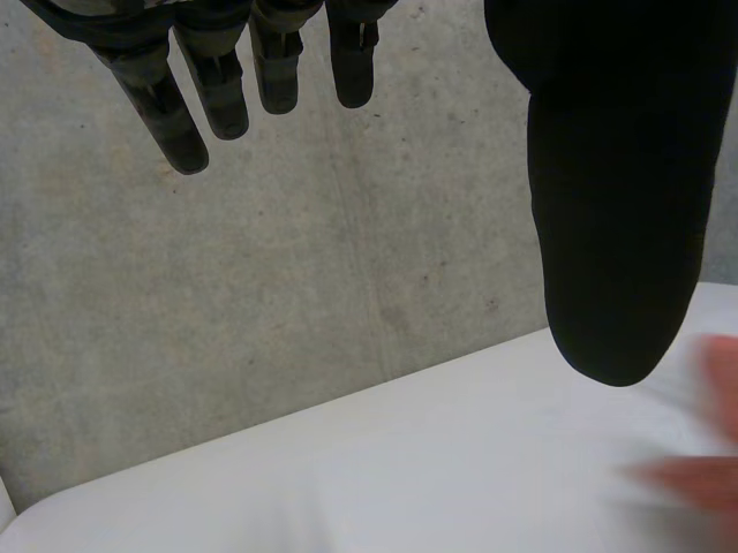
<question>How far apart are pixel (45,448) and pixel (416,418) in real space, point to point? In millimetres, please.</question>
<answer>around 524 mm</answer>
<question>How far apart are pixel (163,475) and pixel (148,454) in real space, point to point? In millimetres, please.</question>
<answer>around 71 mm</answer>
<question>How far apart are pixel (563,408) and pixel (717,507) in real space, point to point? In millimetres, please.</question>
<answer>around 201 mm</answer>
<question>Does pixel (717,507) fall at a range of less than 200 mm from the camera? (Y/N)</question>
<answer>N</answer>
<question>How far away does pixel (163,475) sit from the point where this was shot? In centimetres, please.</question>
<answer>around 61.9 cm</answer>
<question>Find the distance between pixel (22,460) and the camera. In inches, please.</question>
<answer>around 24.7 in</answer>
